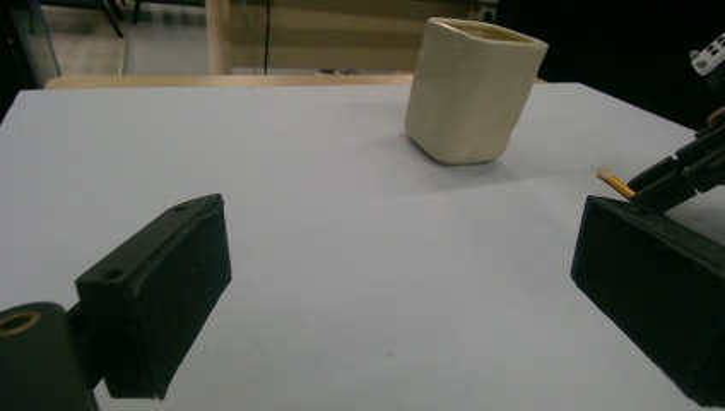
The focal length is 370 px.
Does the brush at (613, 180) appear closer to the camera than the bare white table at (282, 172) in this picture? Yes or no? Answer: no
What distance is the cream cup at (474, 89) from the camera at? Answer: 28.7 centimetres
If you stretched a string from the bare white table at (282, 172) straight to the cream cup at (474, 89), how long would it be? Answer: 16.2 centimetres
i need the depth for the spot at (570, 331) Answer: 20.4 centimetres
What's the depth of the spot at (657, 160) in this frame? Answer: 42.9 centimetres
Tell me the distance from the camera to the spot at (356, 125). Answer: 38.0 centimetres
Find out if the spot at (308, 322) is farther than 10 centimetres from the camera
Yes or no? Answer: yes
